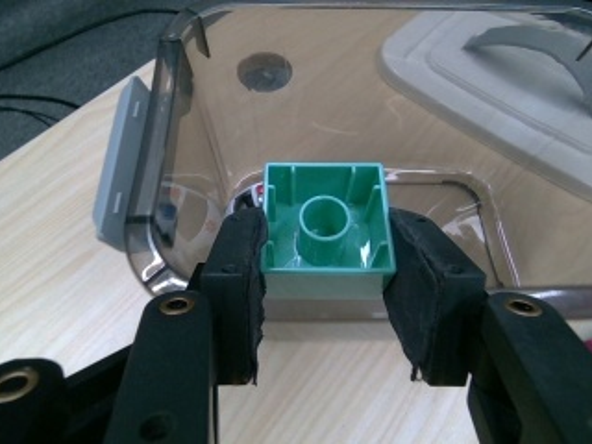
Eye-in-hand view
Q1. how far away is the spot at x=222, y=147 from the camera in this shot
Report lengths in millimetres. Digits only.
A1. 266

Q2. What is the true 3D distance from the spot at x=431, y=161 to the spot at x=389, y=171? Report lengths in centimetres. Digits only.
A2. 3.8

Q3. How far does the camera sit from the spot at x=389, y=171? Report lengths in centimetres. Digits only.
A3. 31.0

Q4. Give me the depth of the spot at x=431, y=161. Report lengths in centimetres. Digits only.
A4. 31.9

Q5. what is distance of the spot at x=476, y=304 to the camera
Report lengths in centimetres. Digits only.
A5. 7.5

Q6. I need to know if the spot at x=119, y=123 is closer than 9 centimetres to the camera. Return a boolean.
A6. false

